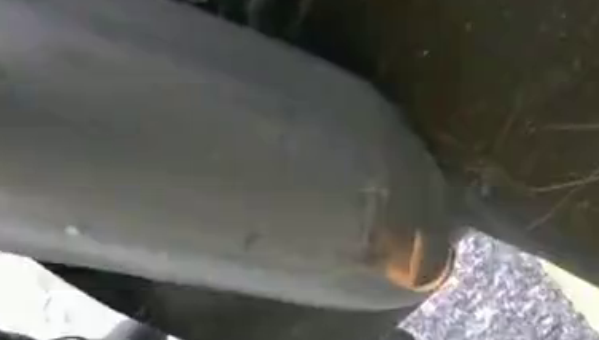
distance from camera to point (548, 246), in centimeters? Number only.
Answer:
10.0
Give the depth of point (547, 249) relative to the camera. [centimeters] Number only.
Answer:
10.0
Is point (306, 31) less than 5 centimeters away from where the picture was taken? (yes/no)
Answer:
no
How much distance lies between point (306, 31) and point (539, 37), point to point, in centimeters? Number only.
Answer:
2.6
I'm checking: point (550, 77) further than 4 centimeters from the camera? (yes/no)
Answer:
yes
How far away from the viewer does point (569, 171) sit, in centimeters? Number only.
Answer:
9.2
